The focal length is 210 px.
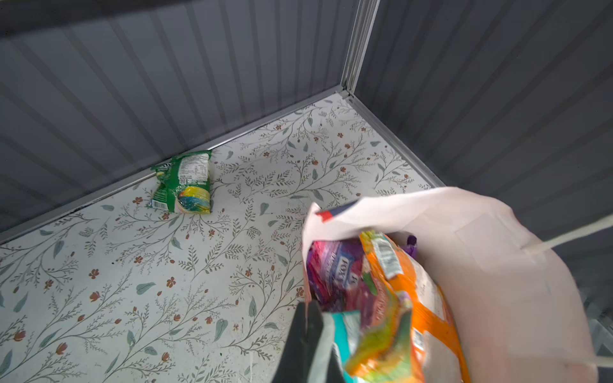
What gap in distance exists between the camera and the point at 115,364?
342 mm

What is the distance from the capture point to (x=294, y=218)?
0.480 meters

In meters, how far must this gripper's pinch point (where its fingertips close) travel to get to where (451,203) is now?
0.136

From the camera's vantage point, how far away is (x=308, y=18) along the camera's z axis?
495 millimetres

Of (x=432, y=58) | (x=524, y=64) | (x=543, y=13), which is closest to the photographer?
(x=543, y=13)

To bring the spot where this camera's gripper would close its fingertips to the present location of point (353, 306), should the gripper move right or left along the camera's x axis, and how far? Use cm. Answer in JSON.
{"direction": "right", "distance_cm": 3.6}

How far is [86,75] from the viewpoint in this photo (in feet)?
1.124

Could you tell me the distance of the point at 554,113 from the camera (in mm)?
366

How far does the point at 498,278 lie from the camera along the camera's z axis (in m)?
0.164

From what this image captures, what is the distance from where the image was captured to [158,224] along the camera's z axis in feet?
1.474

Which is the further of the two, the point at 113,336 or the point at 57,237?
the point at 57,237

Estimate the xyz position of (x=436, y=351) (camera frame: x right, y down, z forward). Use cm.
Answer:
(10.0, 11.6, 16.5)

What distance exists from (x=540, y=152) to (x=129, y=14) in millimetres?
735

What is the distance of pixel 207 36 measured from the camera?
40.3cm

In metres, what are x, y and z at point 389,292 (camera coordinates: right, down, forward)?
(0.059, 0.068, 0.153)

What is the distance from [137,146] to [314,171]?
1.318 ft

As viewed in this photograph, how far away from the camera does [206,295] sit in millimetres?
397

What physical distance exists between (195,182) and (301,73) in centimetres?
39.3

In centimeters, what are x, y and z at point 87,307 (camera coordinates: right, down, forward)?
(-38.2, 19.1, 37.4)

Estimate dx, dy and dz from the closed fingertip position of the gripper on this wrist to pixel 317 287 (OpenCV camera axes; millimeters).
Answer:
(10, 30, 98)

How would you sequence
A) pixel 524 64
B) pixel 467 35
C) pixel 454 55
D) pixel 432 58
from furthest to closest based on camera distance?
pixel 432 58 → pixel 454 55 → pixel 467 35 → pixel 524 64

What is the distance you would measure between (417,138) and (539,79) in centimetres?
26.5

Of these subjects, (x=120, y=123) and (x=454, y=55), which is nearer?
(x=120, y=123)

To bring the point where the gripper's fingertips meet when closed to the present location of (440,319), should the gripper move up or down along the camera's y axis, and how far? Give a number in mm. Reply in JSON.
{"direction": "down", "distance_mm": 50}

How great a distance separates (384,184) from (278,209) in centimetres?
26.8

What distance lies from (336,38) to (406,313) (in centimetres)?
64.3

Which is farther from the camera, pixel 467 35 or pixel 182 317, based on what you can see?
pixel 467 35
